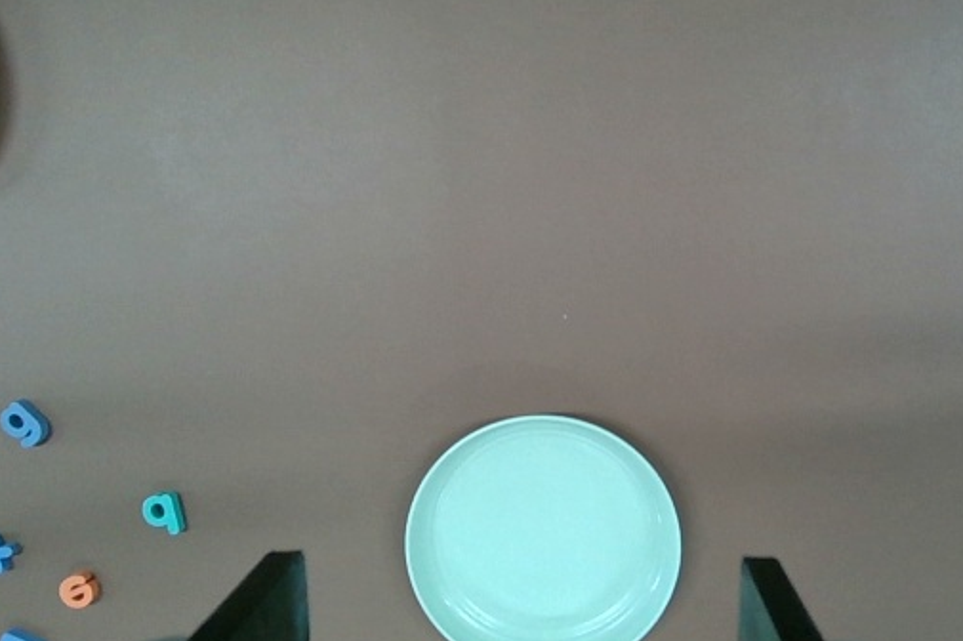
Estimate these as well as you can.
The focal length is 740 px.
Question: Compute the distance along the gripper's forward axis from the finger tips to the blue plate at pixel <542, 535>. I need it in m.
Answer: 0.371 m in the pointing direction.

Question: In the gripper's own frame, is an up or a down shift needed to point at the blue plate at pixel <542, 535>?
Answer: Shift down.

